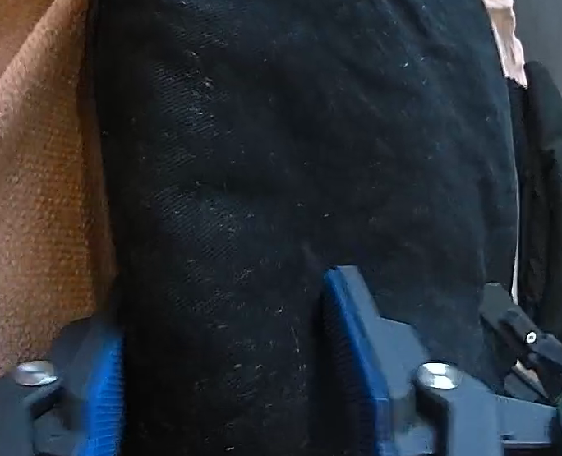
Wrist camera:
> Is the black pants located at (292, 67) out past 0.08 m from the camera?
Yes
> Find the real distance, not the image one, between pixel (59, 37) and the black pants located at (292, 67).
0.059 m
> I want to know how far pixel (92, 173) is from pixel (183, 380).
0.057 m
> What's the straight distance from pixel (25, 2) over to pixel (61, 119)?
0.035 m
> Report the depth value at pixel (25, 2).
0.112 m
